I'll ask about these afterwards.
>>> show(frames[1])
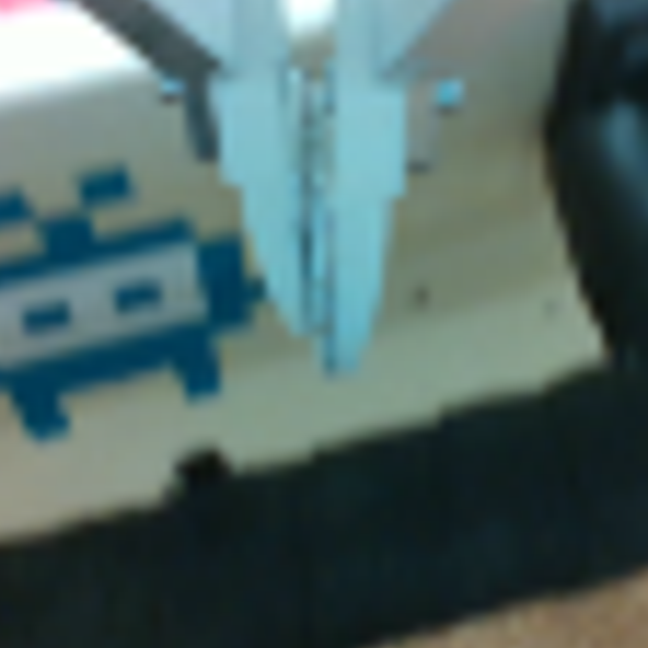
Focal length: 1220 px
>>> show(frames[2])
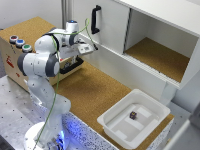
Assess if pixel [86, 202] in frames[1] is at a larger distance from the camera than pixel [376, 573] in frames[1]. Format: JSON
{"value": true}
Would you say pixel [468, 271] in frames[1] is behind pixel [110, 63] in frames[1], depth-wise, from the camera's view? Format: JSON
{"value": true}
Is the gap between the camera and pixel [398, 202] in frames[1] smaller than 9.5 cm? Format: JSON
{"value": false}
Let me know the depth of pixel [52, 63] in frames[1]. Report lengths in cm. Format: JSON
{"value_cm": 17.6}
